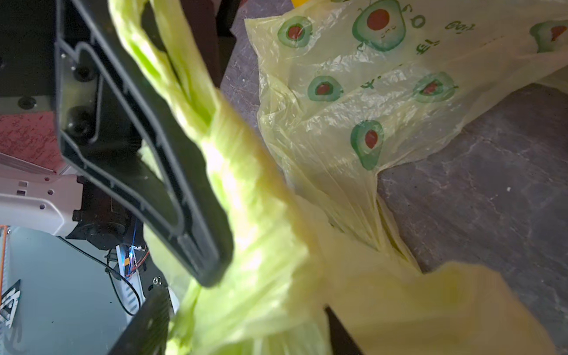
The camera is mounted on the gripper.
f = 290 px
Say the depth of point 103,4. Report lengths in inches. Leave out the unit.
2.5
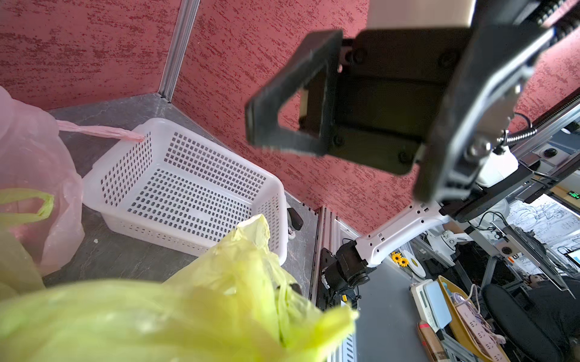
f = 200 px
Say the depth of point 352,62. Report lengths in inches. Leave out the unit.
4.5
